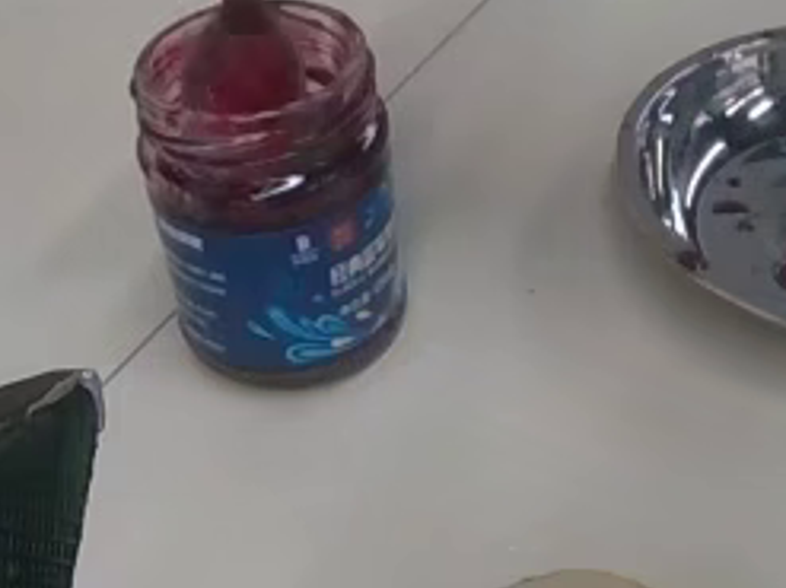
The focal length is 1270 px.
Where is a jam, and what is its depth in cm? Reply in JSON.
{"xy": [265, 195], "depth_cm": 27.1}
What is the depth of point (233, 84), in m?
0.273
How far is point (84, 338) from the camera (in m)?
0.330
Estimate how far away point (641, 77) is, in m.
0.405
